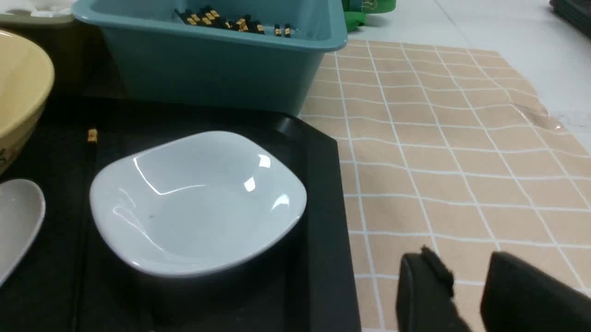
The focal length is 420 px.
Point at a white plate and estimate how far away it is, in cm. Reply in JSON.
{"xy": [198, 203], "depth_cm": 29.6}
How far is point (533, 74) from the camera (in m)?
0.547
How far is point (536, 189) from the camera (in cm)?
36.4
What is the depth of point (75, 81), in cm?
37.2
